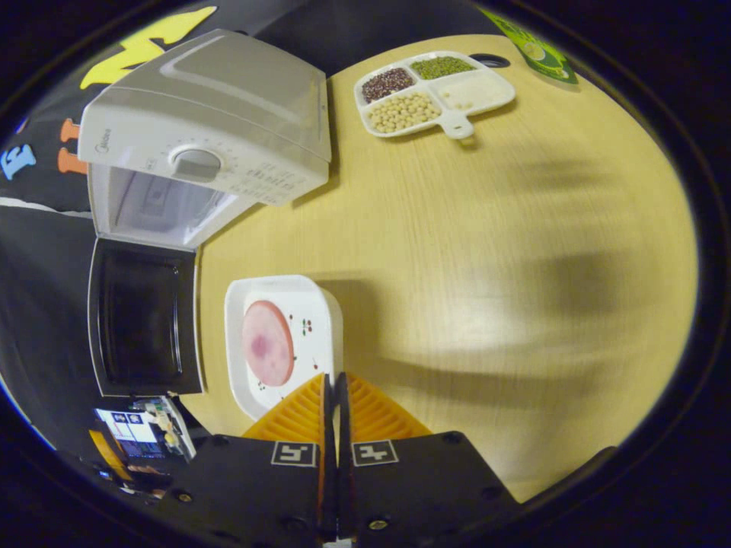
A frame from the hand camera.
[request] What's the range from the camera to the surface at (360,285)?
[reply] 23.6 centimeters
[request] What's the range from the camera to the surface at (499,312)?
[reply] 16.7 centimeters
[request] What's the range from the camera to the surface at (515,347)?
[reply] 15.4 centimeters
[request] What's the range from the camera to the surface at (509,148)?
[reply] 16.7 centimeters
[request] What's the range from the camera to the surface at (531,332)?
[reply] 15.0 centimeters
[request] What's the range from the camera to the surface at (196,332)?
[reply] 43.0 centimeters
